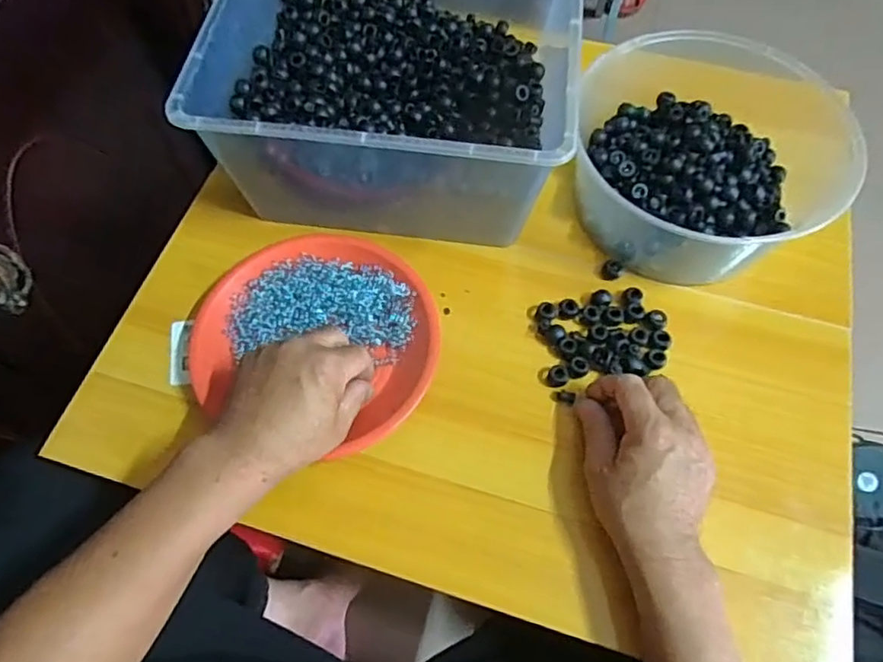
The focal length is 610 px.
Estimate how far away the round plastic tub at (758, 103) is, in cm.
54.0
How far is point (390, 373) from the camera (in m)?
0.488
